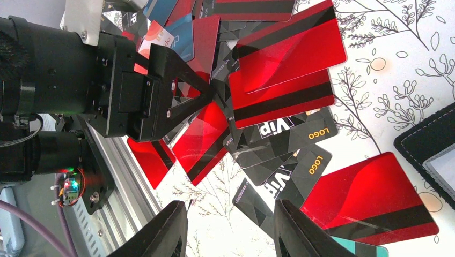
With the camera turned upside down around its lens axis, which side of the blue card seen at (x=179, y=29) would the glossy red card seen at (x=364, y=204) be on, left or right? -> Left.
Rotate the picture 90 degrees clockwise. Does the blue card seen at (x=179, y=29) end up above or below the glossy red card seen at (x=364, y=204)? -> Above.
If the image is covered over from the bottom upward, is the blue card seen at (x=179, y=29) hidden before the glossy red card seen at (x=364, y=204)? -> No.
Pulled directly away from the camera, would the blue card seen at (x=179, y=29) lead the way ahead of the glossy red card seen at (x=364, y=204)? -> Yes.
